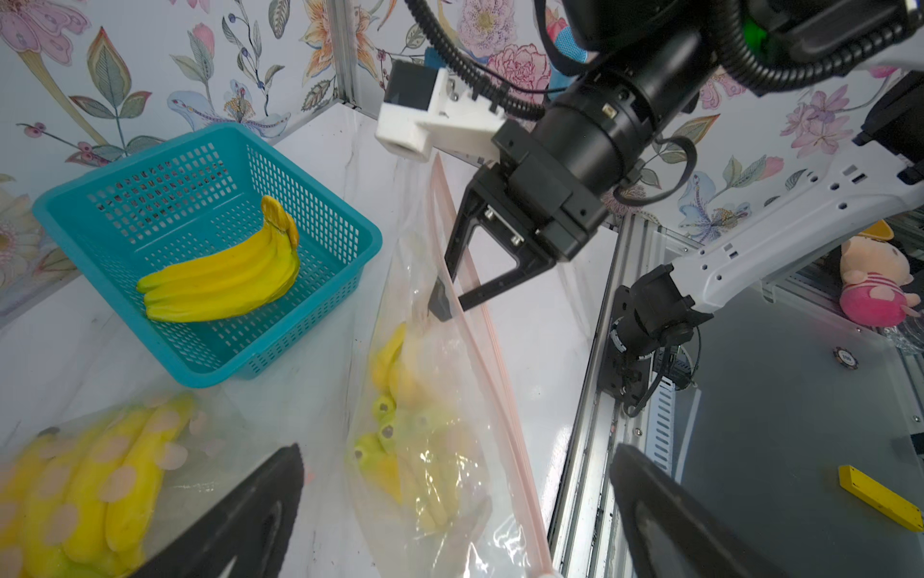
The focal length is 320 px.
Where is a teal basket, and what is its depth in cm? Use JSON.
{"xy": [165, 207], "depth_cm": 49.1}
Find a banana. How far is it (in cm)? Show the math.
Location: (130, 512)
Endpoints: (124, 461), (163, 476)
Apparent size = √((163 − 124)² + (476 − 461)²) = 42 px
Actual size ≈ 3.5 cm
Depth = focal length × actual size / apparent size = 320 × 3.5 / 42 = 26.7 cm
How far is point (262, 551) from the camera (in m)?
0.080
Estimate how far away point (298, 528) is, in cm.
34.3
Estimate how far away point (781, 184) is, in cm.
56.8
